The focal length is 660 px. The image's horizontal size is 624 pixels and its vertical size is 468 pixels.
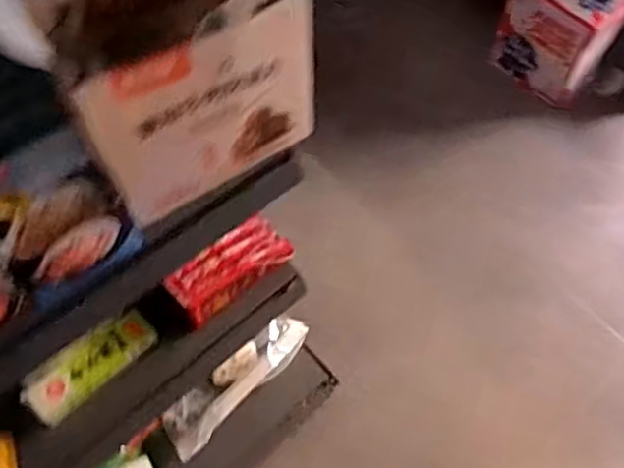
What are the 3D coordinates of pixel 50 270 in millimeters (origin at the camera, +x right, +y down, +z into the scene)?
(-187, 26, 490)

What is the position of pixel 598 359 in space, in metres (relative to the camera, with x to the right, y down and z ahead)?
(0.585, 0.256, 1.312)

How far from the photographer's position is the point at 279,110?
1.733 ft

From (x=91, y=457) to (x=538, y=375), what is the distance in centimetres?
94.1

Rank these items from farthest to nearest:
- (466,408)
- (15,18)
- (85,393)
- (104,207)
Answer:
(466,408)
(85,393)
(104,207)
(15,18)

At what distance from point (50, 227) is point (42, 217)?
11 mm

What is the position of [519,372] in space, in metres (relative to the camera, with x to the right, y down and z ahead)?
(0.443, 0.295, 1.389)

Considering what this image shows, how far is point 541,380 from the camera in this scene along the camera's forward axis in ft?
4.434

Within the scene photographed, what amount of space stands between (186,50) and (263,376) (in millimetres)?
634

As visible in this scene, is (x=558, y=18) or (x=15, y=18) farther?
(x=558, y=18)

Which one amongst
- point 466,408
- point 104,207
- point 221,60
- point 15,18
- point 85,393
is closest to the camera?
point 15,18

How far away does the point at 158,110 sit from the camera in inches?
17.77

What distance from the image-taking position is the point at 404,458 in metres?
1.346

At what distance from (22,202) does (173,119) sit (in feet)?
0.381

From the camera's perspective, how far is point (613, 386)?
1.254m

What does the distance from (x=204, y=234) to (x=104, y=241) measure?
9.7cm

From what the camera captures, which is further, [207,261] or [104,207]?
[207,261]

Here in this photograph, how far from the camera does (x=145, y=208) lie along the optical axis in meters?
0.525

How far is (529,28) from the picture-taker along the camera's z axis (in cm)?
135.0

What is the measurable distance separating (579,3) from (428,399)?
0.886 meters

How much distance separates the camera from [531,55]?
138.4 cm

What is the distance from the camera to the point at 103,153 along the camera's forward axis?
1.516ft

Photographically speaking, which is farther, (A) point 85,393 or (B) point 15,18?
(A) point 85,393
